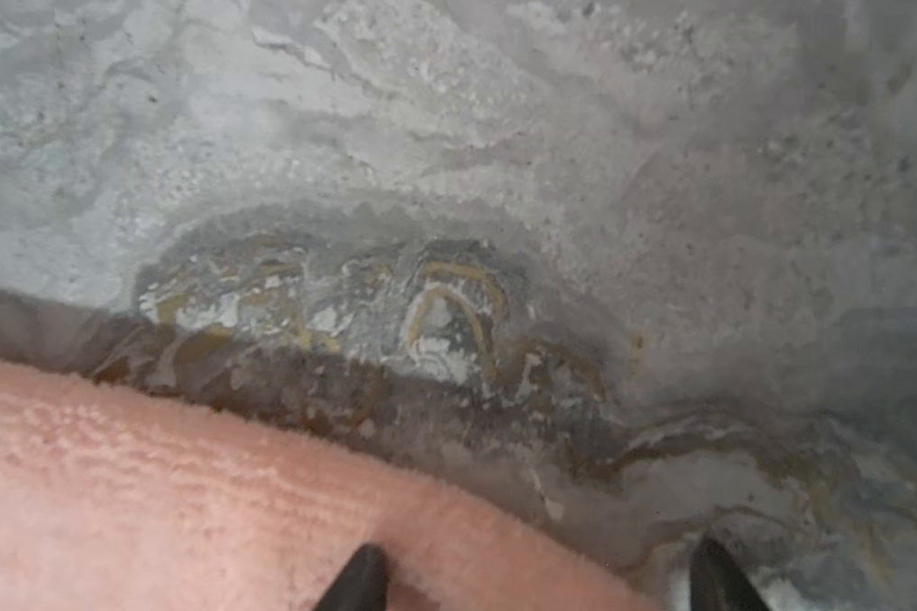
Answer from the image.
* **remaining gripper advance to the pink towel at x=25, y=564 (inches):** 0.7
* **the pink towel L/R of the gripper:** left
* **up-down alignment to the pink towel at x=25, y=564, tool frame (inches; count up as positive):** -0.8
